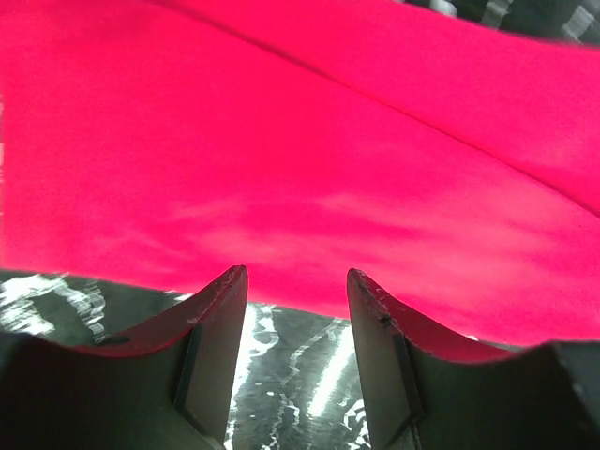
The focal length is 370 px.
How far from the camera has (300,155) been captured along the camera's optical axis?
19.2 centimetres

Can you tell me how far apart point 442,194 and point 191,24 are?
15.7cm

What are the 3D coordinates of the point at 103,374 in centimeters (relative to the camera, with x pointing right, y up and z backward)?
(-2.5, -1.9, -4.6)

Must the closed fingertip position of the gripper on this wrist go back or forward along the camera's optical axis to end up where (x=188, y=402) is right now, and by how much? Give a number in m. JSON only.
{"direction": "back", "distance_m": 0.077}

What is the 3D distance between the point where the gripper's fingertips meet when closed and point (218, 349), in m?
0.057

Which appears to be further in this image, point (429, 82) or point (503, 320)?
point (503, 320)

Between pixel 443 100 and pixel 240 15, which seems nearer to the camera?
pixel 240 15

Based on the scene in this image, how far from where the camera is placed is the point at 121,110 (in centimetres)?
17.1

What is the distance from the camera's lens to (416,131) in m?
0.193

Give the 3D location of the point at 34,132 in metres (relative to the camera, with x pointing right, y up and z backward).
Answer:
(-0.126, 0.045, -0.170)

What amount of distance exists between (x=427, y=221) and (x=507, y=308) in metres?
0.107

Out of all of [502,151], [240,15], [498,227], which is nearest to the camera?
[240,15]

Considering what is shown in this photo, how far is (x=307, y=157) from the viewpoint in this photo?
193 mm

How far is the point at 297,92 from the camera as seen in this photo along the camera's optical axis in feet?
0.578

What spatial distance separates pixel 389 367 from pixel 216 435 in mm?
51

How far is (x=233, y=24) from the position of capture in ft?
0.521

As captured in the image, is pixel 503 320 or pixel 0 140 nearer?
pixel 0 140

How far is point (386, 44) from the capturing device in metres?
0.170

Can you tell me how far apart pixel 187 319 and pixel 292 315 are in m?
0.162

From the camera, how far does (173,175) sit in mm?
189

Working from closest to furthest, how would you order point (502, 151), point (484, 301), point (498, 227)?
point (502, 151)
point (498, 227)
point (484, 301)

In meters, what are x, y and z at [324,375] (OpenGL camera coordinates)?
(0.018, -0.113, -0.279)

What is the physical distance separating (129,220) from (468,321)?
0.237 m

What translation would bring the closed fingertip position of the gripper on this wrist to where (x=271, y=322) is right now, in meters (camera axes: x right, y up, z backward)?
(-0.018, -0.044, -0.097)

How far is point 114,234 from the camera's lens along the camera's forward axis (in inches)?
7.90

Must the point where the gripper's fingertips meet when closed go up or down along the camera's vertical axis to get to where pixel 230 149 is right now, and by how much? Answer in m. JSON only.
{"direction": "up", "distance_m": 0.059}

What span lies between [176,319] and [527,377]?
74 millimetres
